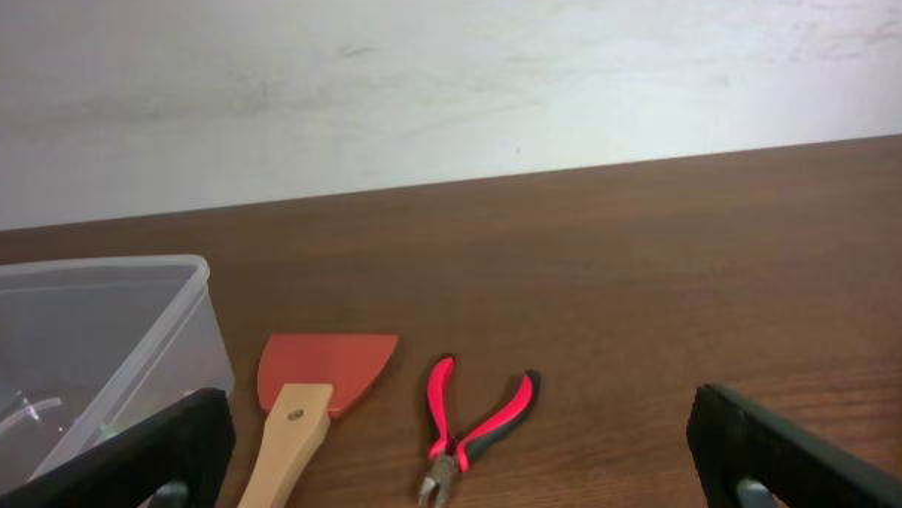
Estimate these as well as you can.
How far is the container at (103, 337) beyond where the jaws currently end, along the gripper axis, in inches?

7.6 in

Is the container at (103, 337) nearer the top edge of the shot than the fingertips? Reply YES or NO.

YES

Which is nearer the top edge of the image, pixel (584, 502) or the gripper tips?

the gripper tips

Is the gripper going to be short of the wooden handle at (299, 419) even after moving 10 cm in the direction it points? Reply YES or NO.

YES

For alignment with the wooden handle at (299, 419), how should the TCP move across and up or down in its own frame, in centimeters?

10.1 cm to the left, 15.7 cm down

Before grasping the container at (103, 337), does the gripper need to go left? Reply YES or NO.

YES

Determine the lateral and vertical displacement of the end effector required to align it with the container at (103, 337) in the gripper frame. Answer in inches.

9.7 in to the left, 5.1 in down

